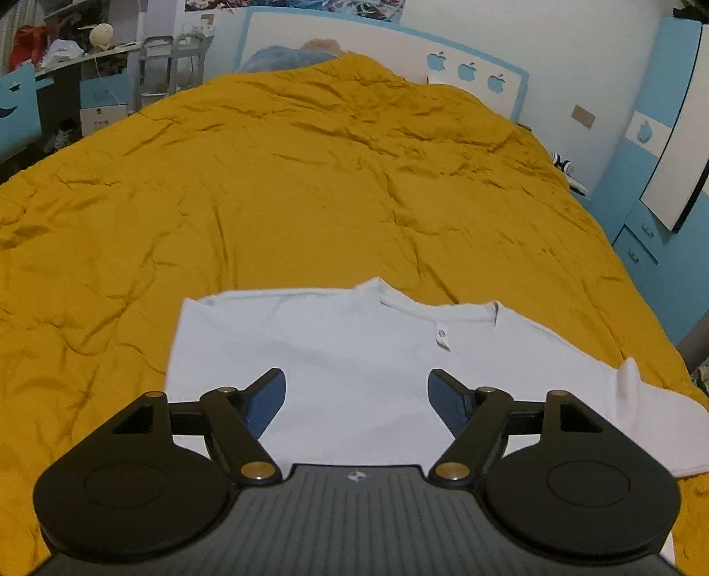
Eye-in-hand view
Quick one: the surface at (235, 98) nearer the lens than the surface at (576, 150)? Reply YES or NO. YES
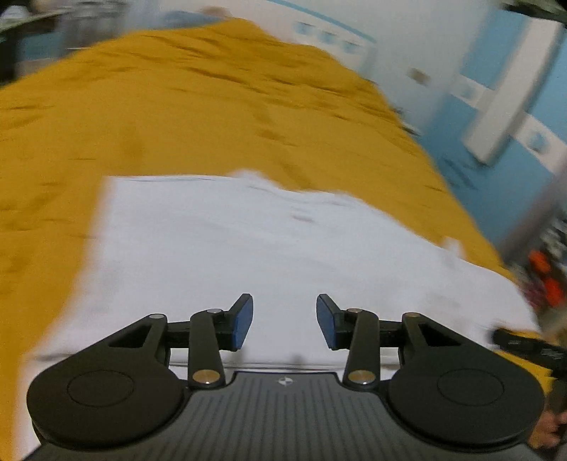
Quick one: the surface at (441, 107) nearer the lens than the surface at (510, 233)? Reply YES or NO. NO
